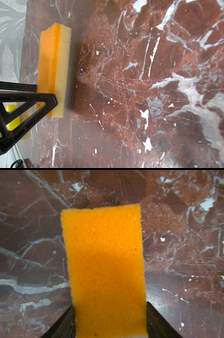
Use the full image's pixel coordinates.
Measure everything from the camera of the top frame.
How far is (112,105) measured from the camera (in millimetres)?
173

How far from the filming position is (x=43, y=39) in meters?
0.26

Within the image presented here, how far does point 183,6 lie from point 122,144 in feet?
0.41

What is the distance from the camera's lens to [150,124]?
0.419 ft

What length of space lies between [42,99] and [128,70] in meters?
0.12

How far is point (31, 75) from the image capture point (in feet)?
1.52

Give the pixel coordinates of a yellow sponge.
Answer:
(15, 125)

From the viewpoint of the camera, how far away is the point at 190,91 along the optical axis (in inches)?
4.11

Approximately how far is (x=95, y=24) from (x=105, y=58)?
5.4 centimetres

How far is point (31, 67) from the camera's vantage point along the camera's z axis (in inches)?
18.76

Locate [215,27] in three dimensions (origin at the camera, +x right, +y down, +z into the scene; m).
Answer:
(0.067, -0.034, 0.097)

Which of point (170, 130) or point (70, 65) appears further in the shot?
point (70, 65)

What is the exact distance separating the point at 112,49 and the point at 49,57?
0.10 meters

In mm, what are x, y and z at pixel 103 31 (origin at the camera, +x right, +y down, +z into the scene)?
(-9, -59, 205)

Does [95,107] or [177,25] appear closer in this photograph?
[177,25]

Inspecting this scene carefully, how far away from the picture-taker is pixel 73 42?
273 mm

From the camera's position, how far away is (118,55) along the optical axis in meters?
0.18

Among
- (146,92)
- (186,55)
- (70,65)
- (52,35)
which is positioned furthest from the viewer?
(70,65)
